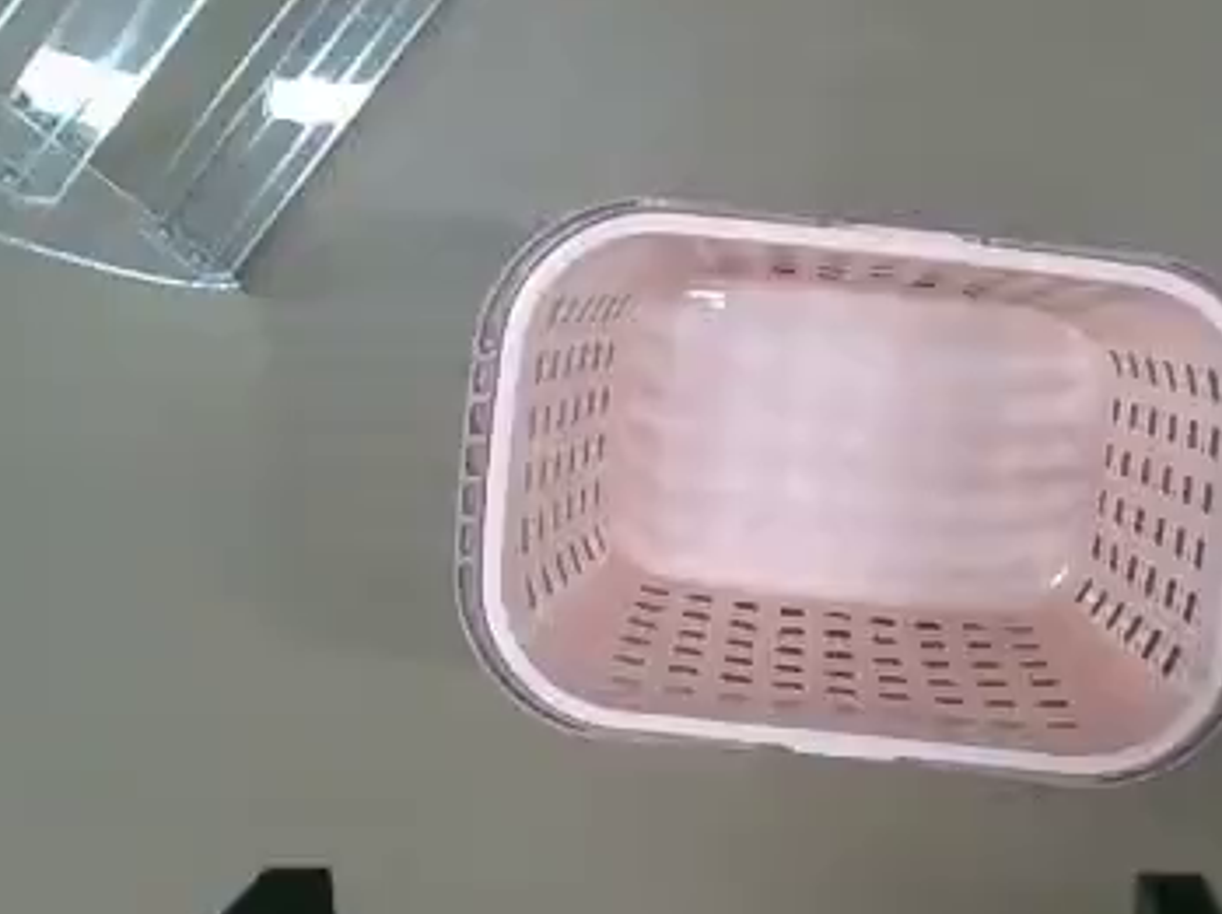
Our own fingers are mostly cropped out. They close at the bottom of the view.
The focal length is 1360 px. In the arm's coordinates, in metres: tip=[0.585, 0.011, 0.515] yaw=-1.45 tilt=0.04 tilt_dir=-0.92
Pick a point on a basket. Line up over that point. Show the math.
Basket: at (880, 246)
Spot straight below the gripper: (775, 449)
Error right in the image ≈ 0.040 m
Error up in the image ≈ 0.090 m
Image right, in the arm's axes = (cos(yaw), sin(yaw)) = (cos(-1.45), sin(-1.45)) = (0.121, -0.993)
Image up, in the arm's axes = (-sin(yaw), cos(yaw)) = (0.993, 0.121)
Move = error right × image right + error up × image up = 0.040 × (0.121, -0.993) + 0.090 × (0.993, 0.121) = (0.094, -0.029) m
New position = tip + move = (0.585, 0.011) + (0.094, -0.029) = (0.679, -0.018) m
Length of the move = √(0.094² + (-0.029)²) = 0.098 m
Already lined up (within 0.02 m)? 0.098 ≥ 0.02, so no
